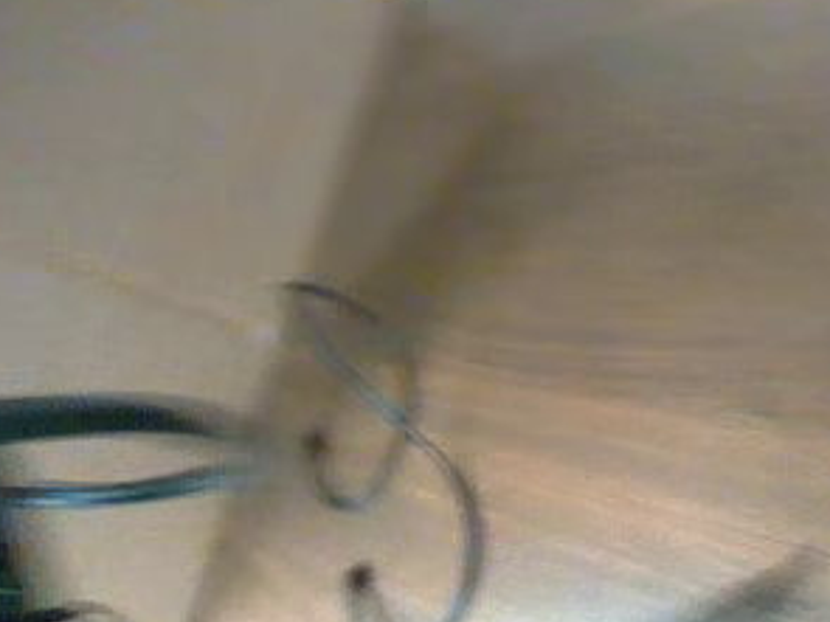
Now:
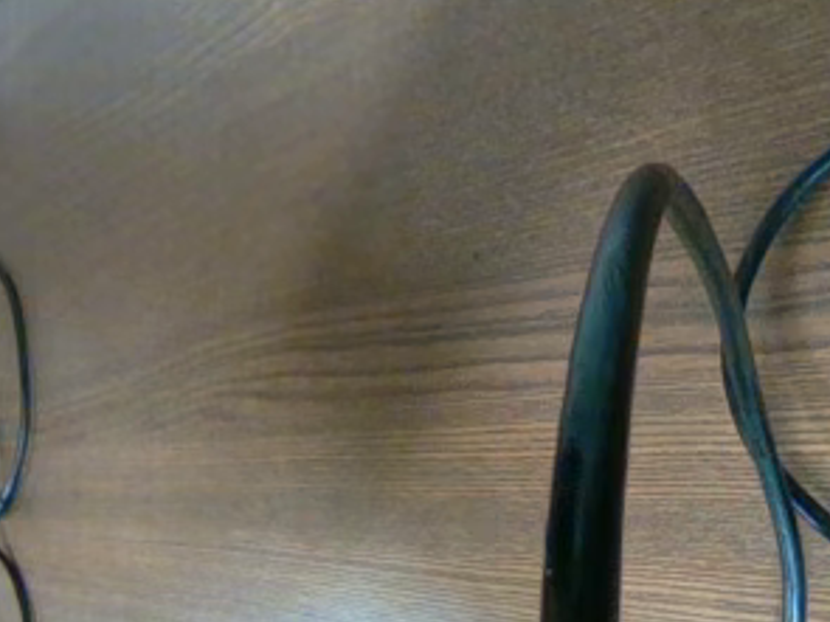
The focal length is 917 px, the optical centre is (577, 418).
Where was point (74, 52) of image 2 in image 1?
[754, 37]
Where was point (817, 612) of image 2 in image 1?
out of view
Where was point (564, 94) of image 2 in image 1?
out of view
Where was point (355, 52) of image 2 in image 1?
out of view
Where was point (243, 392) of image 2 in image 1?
out of view
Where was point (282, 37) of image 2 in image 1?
out of view
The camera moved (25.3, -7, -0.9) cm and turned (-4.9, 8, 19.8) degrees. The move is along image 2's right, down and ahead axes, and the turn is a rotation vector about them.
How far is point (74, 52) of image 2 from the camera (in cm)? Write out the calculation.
Same point in image 1: (754, 37)
Lens distortion: small
With the camera's turn undone = (754, 37) rotated by (4.9, -8, -19.8) degrees = (474, -71)
Parallax in x = 474 - 74 = 400 px
Pixels from centre = 474 - 577 = -103 px
Depth = (focal length * move right - pixels from centre * move ahead) / parallax = (917 * 25.3 - (-103) * (-0.9)) / 400 = (23200.1 - 92.7) / 400 = 23107.4 / 400 = 57.8 cm
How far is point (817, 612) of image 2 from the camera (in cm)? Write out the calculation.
Same point in image 1: out of view, so can't triangulate
Estimated depth ≈ 24.6 cm
